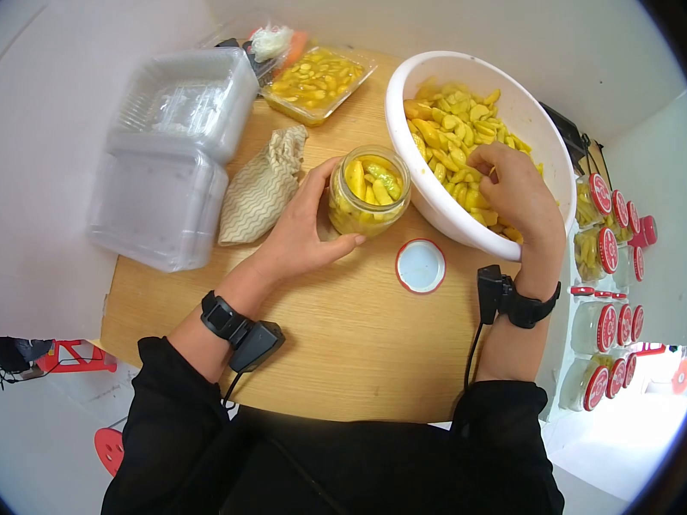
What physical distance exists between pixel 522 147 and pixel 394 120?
27.8 cm

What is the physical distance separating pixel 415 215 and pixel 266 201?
0.200 metres

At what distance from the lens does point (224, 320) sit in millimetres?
254

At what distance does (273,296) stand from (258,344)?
0.244 feet

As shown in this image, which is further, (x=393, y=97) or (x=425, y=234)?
(x=425, y=234)

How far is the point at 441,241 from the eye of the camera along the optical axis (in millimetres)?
357

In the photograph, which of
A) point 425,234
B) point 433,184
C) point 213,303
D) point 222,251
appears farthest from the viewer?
point 425,234

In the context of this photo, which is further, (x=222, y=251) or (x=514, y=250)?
(x=222, y=251)

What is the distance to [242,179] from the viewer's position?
1.037 feet

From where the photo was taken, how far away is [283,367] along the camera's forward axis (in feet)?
1.011

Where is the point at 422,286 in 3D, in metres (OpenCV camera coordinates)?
(0.106, 0.039, 0.342)

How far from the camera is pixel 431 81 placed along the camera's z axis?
31.5 centimetres

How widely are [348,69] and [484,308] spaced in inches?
15.87

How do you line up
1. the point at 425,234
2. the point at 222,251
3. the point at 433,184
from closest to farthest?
the point at 433,184 < the point at 222,251 < the point at 425,234

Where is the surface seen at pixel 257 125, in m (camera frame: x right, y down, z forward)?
(-0.129, -0.203, 0.354)

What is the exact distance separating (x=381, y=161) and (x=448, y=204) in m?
0.086

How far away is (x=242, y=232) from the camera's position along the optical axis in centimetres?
30.3

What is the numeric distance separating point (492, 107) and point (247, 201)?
421 mm

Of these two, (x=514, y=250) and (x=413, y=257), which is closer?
(x=514, y=250)

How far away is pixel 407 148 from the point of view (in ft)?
0.778

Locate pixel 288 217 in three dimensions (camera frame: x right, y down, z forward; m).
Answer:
(-0.057, -0.042, 0.269)

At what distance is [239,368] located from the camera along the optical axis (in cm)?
25.9

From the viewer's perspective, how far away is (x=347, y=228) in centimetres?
29.1
